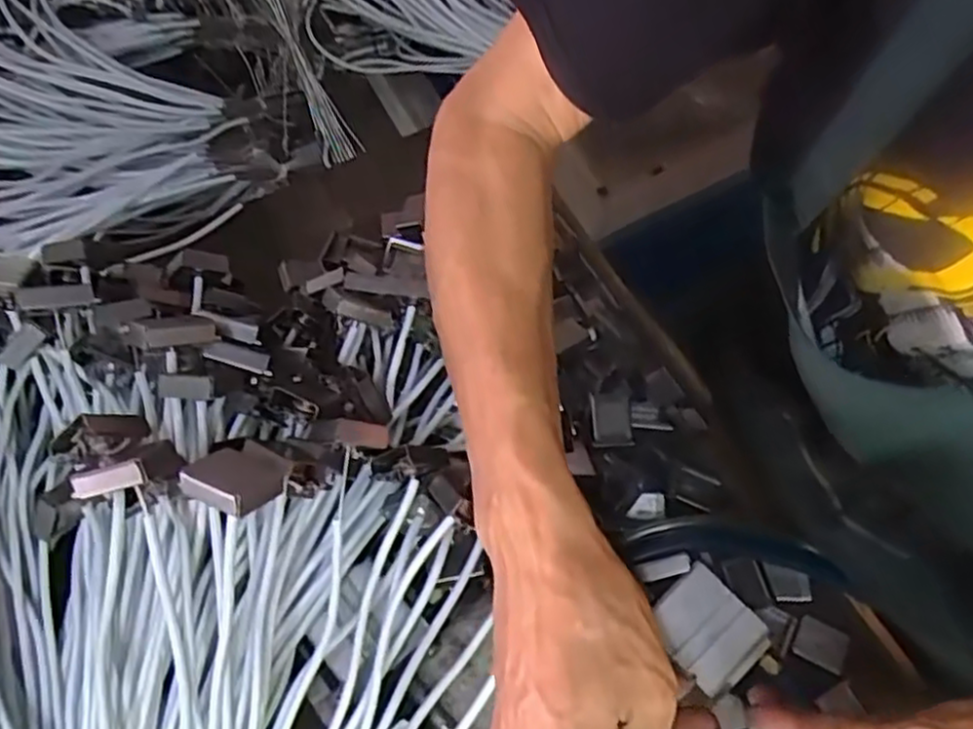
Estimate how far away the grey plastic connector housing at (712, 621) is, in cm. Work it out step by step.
Edges: (667, 590), (748, 672)
Physical span ≈ 6.3 cm
Apparent span = √((748 - 667)² + (672 - 590)²) = 115 px
Focal length ≈ 720 px
Depth = focal length · physical span / apparent span = 720 · 6.3 / 115 = 39.4 cm
